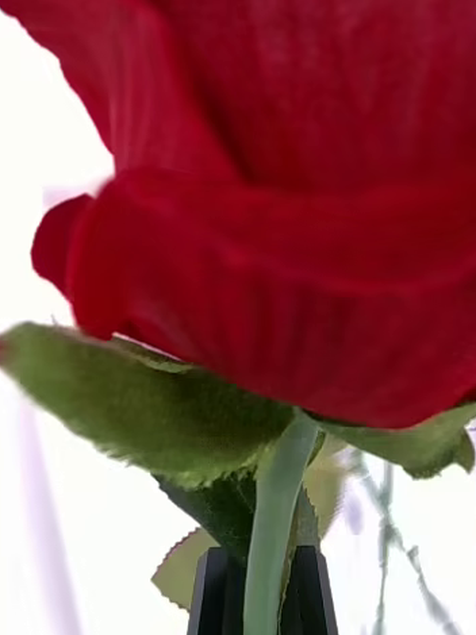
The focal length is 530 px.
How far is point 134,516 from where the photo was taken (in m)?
0.280

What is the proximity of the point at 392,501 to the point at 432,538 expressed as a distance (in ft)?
0.110

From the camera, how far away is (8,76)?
264 millimetres

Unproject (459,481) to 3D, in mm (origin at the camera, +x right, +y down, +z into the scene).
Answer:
(132, 98, 315)

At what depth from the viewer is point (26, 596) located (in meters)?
0.270

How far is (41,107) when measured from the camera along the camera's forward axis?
268 millimetres

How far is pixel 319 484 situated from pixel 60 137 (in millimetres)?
227

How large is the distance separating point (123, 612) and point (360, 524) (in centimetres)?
13.5

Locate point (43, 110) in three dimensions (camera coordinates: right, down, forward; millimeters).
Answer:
(-99, -106, 268)

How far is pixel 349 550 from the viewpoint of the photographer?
0.301 m

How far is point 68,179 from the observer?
271 millimetres

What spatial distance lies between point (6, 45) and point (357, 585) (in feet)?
1.132

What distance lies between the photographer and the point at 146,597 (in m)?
0.282

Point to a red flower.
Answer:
[341,137]

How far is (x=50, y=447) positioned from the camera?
27.1cm
